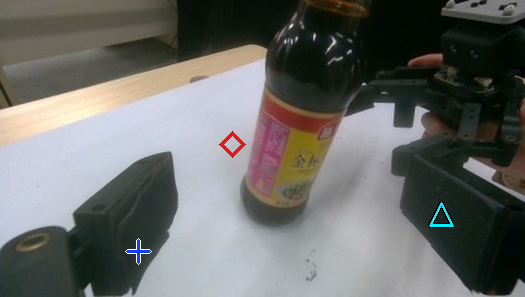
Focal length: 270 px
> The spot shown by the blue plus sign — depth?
0.067 m.
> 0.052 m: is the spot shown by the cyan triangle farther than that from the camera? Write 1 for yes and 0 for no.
1
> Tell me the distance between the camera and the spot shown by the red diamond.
0.330 m.
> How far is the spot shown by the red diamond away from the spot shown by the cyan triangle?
0.269 m.
